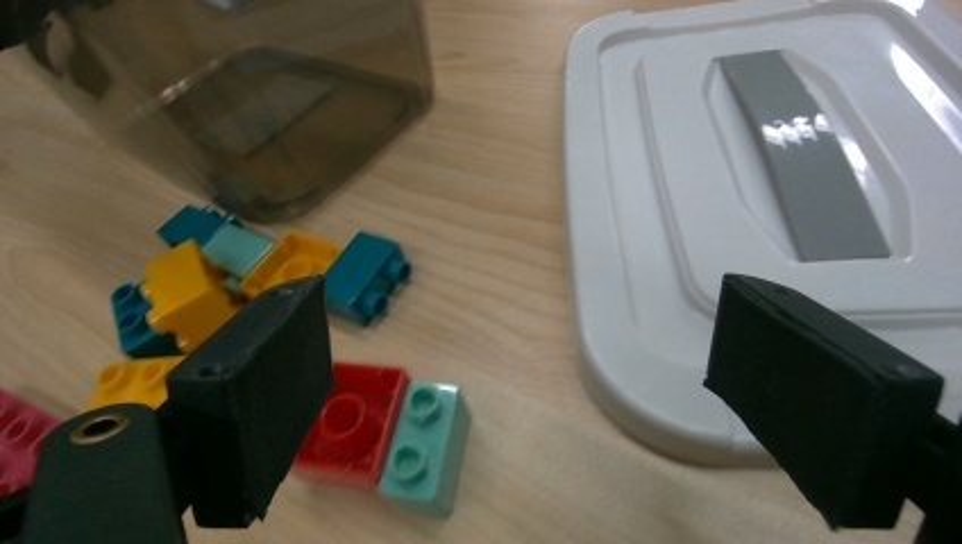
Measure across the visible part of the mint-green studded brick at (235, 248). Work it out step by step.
Actual size: about 1.8 cm
Endpoints: (220, 266), (250, 232)
Apparent size = sqrt((250 - 220)^2 + (266 - 232)^2) = 45 px
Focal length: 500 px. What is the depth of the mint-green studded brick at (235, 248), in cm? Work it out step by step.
Distance = focal length * actual size / apparent size = 500 * 1.8 / 45 = 20.0 cm
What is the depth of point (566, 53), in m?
0.258
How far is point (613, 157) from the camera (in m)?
0.206
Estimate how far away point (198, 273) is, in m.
0.173
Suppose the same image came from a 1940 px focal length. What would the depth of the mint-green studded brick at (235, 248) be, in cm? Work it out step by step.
Distance = focal length * actual size / apparent size = 1940 * 1.8 / 45 = 77.6 cm
